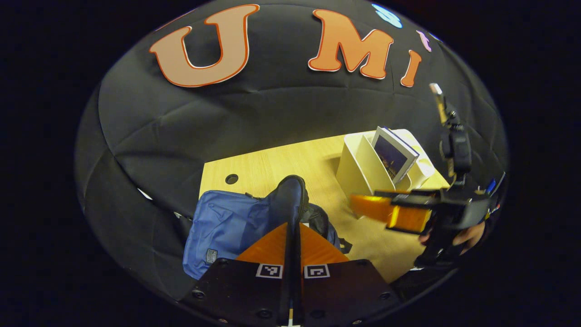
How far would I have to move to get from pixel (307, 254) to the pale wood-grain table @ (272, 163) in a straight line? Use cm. Approx. 55.5 centimeters.
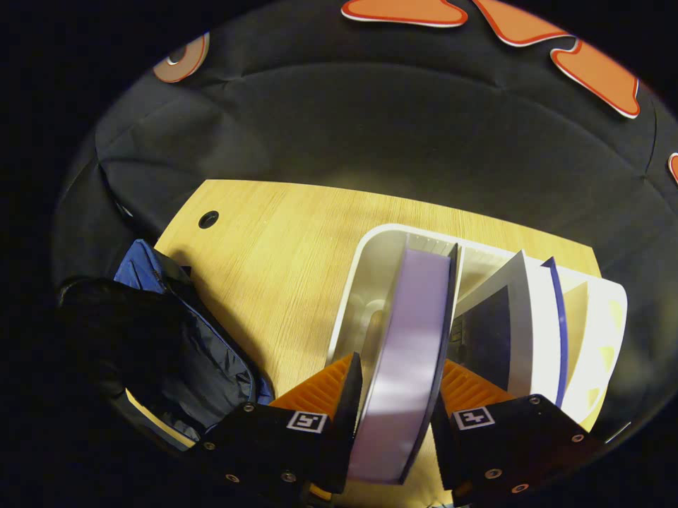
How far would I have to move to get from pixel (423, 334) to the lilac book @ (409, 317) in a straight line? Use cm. Approx. 1.2 centimeters.
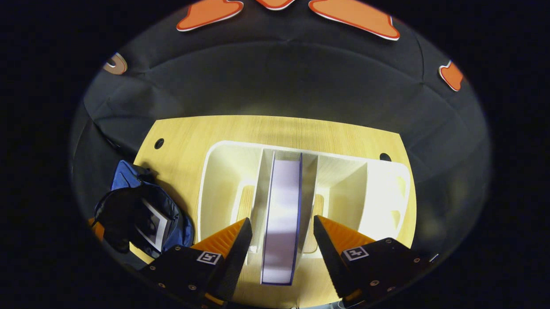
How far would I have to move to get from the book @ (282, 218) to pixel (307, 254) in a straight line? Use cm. Approx. 26.6 centimeters.
